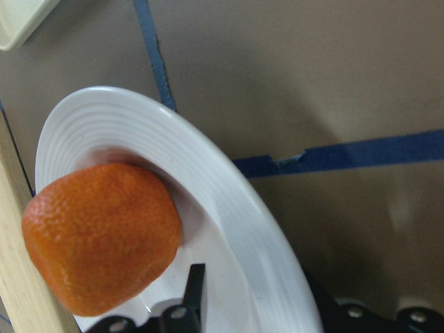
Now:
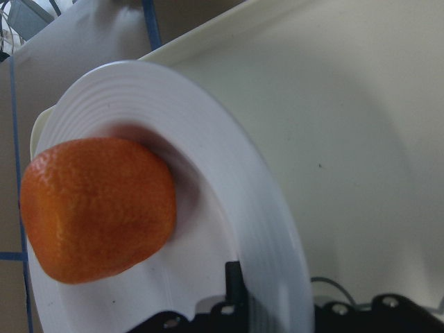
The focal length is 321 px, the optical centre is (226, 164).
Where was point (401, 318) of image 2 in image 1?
on the gripper
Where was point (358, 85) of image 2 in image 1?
out of view
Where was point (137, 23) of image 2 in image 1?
out of view
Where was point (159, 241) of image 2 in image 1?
moved
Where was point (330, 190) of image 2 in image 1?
out of view
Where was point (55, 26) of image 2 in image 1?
out of view
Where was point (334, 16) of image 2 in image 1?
out of view
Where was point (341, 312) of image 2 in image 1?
on the gripper
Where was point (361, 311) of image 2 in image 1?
on the gripper
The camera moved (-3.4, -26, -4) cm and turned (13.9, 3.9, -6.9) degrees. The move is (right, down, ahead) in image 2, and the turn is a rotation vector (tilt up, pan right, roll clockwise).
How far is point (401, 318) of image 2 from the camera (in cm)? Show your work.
Same point in image 1: it moves with the camera, so can't triangulate
Depth ≈ 10.2 cm
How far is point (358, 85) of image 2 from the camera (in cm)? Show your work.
Same point in image 1: out of view, so can't triangulate
Depth ≈ 15.4 cm
